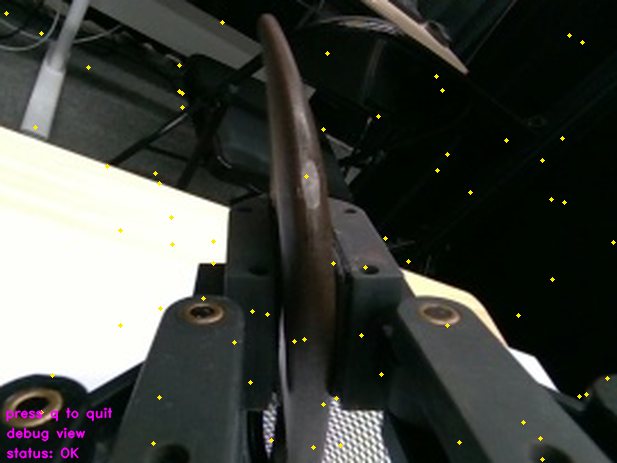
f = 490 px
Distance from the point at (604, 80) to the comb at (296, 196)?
128.5 centimeters or so.
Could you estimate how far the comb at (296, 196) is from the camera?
That's 8.1 centimeters.
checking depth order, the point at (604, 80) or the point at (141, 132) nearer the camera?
The nearer one is the point at (604, 80).
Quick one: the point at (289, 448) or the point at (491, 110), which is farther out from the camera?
It would be the point at (491, 110).
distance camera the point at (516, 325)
Depth: 127.8 centimeters.
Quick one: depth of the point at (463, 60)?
Estimated at 129.8 centimeters.
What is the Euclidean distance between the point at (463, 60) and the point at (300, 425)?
Looks like 135.4 centimeters.
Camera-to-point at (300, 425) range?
Estimated at 8.9 centimeters.
